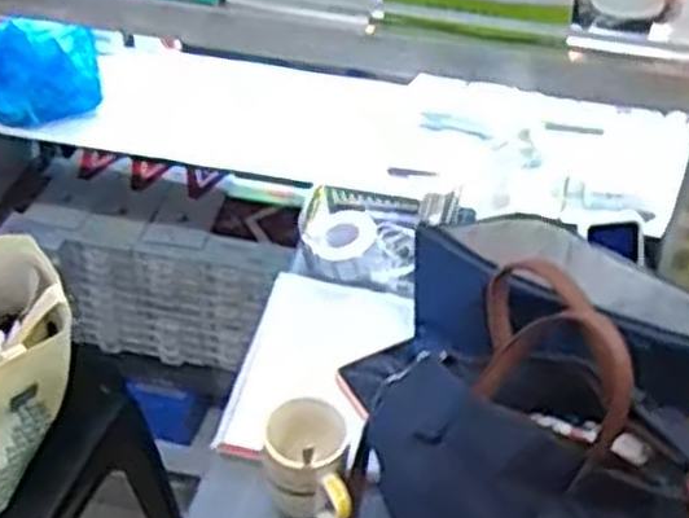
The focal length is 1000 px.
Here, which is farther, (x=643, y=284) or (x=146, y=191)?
(x=146, y=191)

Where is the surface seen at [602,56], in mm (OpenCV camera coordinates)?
(289, -225, 1079)

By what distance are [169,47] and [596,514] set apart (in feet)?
2.93

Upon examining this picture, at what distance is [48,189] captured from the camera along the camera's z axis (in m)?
1.58

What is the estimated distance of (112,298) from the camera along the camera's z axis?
1573 millimetres

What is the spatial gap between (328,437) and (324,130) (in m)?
0.57

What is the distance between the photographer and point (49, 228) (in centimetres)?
151.1

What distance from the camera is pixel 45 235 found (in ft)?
4.92

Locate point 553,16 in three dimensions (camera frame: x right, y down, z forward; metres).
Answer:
(0.227, -0.263, 1.051)

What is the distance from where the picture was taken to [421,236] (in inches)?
39.34

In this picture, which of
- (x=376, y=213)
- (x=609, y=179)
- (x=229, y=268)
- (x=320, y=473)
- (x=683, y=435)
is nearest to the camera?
(x=683, y=435)

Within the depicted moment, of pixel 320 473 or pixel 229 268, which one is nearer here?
pixel 320 473

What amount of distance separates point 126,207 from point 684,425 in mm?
1006

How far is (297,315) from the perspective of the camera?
1.15 metres

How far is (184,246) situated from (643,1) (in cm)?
77.5

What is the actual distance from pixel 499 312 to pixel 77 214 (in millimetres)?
836

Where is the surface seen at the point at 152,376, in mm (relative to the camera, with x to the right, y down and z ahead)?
(-315, 190, 1709)

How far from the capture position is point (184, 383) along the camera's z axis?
1752 millimetres

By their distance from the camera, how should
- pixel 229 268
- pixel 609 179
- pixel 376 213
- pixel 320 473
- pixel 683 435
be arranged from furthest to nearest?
1. pixel 229 268
2. pixel 609 179
3. pixel 376 213
4. pixel 320 473
5. pixel 683 435

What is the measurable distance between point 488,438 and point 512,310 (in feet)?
0.46

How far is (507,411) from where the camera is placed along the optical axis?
0.83 meters

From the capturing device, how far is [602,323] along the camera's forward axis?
79.0 cm

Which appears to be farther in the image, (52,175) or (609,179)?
(52,175)
